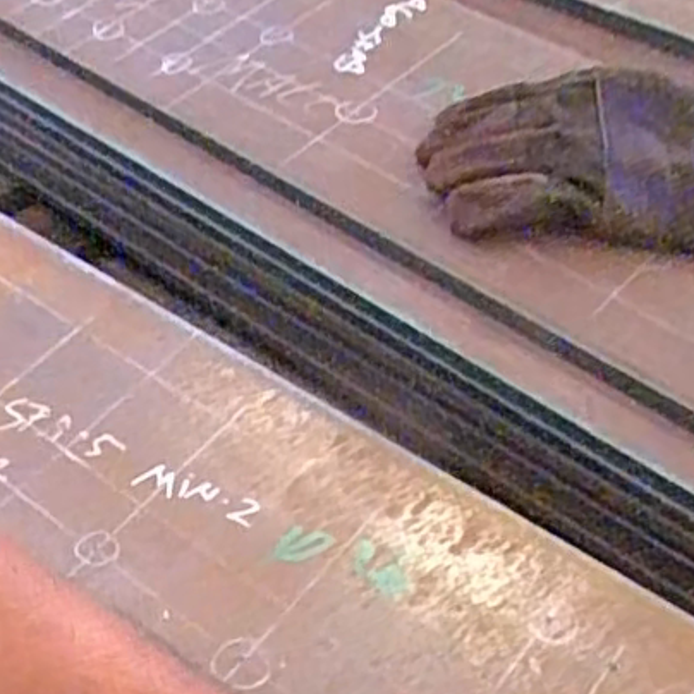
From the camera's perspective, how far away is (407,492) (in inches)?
20.27

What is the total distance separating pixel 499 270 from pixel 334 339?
0.382ft

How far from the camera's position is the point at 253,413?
55.3 centimetres

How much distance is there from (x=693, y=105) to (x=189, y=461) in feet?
1.211

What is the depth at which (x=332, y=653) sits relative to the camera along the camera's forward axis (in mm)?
452

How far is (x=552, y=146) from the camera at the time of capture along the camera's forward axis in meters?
0.599

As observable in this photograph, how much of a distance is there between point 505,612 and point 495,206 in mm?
239

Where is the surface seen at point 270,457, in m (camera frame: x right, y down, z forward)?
(-0.041, 0.060, 0.530)

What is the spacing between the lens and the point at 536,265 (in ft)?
1.910

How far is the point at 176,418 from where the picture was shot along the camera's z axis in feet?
1.792

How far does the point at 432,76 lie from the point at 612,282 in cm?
21.0

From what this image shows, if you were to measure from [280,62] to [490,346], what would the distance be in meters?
0.273

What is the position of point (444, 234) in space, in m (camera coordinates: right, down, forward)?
(0.055, -0.063, 0.600)

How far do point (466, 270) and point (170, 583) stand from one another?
0.807ft

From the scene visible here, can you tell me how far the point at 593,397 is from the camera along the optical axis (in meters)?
0.532

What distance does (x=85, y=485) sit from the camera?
52.1cm

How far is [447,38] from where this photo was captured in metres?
0.729

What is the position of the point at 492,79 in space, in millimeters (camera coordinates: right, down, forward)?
(92, -170, 691)
